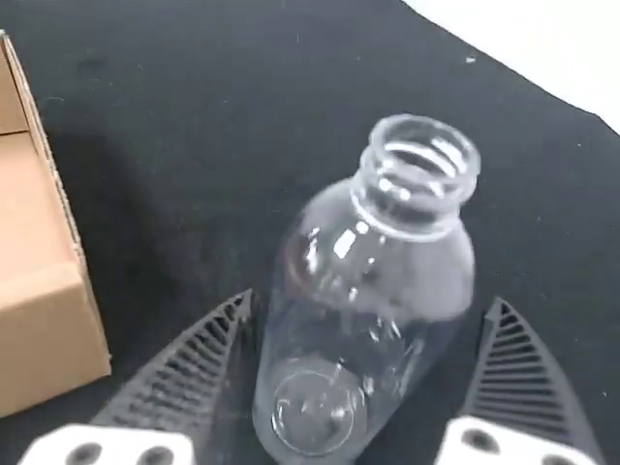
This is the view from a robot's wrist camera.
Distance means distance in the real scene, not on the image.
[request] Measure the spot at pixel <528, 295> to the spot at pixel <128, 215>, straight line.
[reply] About 194 mm.
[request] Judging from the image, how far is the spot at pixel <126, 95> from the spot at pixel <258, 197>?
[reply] approx 104 mm
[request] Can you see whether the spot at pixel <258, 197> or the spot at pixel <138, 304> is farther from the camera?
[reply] Looks like the spot at pixel <258, 197>.
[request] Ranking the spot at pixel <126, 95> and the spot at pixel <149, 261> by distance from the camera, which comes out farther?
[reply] The spot at pixel <126, 95>, it's more distant.
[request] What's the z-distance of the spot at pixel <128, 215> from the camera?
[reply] The spot at pixel <128, 215> sits about 202 mm away.
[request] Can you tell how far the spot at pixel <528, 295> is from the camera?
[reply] The spot at pixel <528, 295> sits about 216 mm away.
